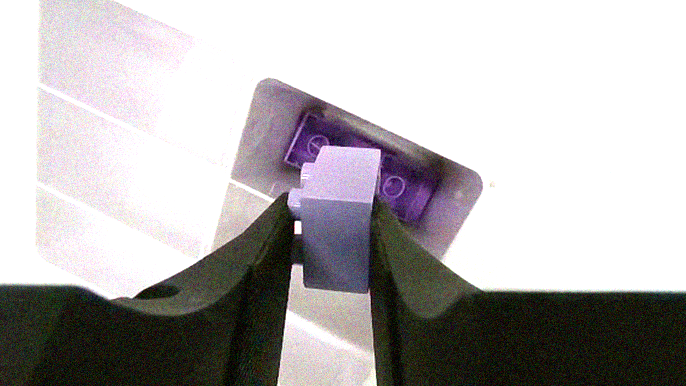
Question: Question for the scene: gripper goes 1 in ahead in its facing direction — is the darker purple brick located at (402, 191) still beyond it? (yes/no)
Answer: yes

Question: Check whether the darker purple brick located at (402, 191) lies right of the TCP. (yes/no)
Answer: yes

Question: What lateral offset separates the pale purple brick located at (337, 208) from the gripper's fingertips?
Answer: right 0.1 in

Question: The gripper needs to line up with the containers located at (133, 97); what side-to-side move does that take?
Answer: left 4.7 in

